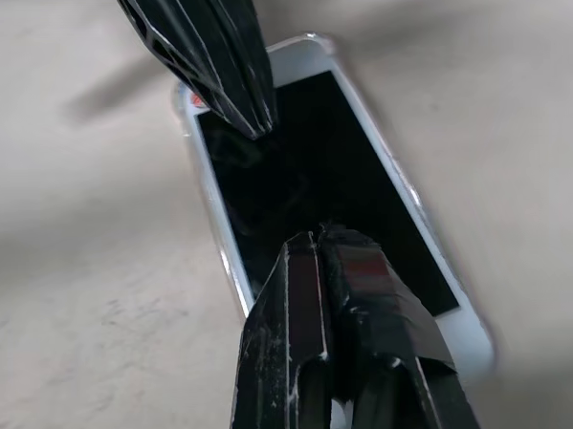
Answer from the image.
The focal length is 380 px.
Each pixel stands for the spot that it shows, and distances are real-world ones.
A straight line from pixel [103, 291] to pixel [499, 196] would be 12.1 cm long.
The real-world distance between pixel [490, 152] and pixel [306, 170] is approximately 5.7 cm.
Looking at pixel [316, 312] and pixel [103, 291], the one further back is pixel [103, 291].
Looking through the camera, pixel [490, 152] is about 11.6 cm away.
